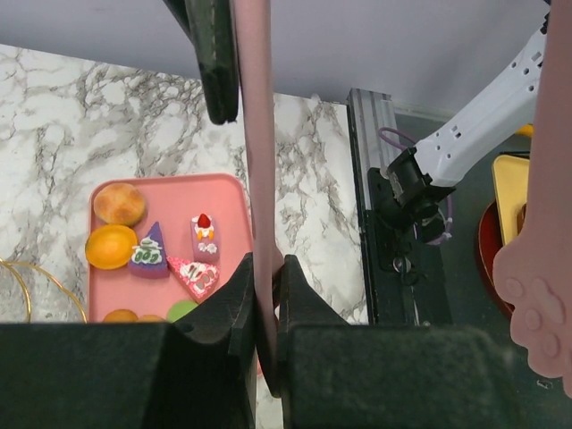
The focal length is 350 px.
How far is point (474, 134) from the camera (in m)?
0.410
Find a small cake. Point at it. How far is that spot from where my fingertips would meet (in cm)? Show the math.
Where the fingertips would meet: pixel (273, 263), depth ≈ 14.9 cm
Small cake: pixel (206, 236), depth ≈ 46.0 cm
Forward = object depth - fingertip depth = 46.0 - 14.9 = 31.1 cm
Right of the fingertips ≈ -10.2 cm
Down from the fingertips ≈ 0.4 cm
Distance = sqrt(forward^2 + right^2 + down^2) = sqrt(31.1^2 + (-10.2)^2 + 0.4^2) = 32.7 cm
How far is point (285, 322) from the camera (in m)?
0.079
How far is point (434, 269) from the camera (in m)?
0.572
